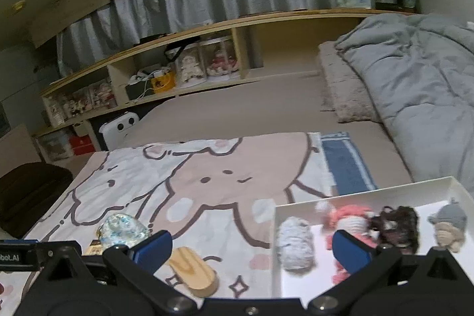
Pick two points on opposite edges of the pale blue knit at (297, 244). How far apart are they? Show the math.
Actual size: about 5.1 cm
Edges: (276, 246), (314, 244)
Size in pixels = sqrt((314 - 276)^2 + (246 - 244)^2) = 38 px
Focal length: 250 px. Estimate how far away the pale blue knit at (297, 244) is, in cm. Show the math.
Depth = focal length * actual size / size in pixels = 250 * 5.1 / 38 = 33.6 cm
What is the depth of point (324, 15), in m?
0.876
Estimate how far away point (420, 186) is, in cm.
33.5
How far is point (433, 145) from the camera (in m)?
0.384
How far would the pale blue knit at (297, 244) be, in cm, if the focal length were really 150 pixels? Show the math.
Depth = focal length * actual size / size in pixels = 150 * 5.1 / 38 = 20.1 cm
